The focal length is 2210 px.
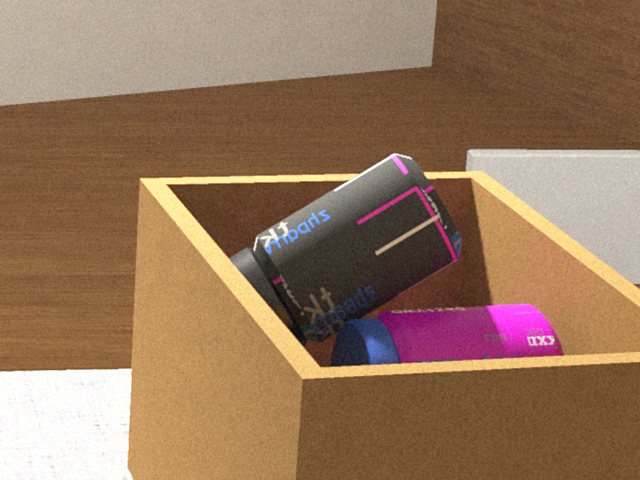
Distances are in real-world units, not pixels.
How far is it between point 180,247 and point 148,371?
102mm

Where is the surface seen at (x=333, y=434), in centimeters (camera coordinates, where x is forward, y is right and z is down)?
(93.8, 0.6, 8.3)

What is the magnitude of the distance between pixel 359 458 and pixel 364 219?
177 mm

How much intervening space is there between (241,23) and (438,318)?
392.6cm

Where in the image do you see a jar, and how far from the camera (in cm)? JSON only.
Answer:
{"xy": [352, 249], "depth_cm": 108.7}

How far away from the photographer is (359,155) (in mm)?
4489

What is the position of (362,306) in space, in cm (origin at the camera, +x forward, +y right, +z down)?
(110.1, 2.1, 3.3)

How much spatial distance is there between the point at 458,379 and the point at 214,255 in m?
0.178

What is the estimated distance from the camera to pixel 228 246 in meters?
1.212

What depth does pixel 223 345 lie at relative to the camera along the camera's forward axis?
1043 mm

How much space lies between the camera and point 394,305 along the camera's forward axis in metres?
1.254

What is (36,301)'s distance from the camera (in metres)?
3.510

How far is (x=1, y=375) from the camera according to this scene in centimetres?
137.0

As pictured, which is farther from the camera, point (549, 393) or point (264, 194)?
point (264, 194)

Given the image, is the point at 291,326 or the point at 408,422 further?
the point at 291,326

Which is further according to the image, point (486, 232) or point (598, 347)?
point (486, 232)

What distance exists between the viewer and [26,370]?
10.565 ft

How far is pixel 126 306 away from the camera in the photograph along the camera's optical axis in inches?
138.43
